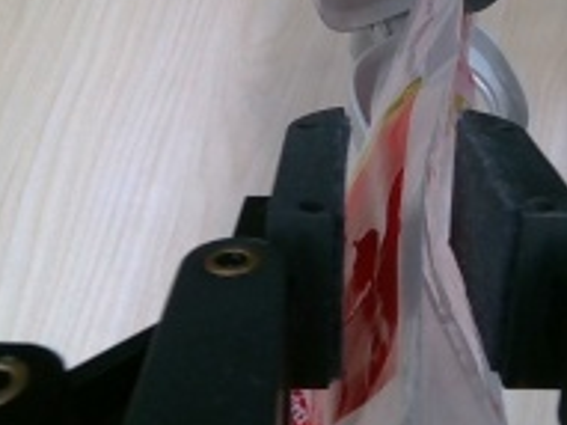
Input: So how far away from us is the surface at x=250, y=126 in this picture? No need to be exact.
Output: 39 cm
Input: Less than 100 cm between the lens and the surface at x=48, y=170? Yes or no?
Output: yes
Input: Along the viewing direction, how far away is the surface at x=191, y=156? No need to be exact.
Output: 39 cm
Input: the camera and the surface at x=212, y=126 less than 80 cm apart? Yes or no?
Output: yes
Input: How much distance separates the camera from the surface at x=319, y=375? No need to be exact.
Output: 9 cm
Input: What's the z-distance of the surface at x=43, y=37 from the camera? No need to be exact.
Output: 42 cm
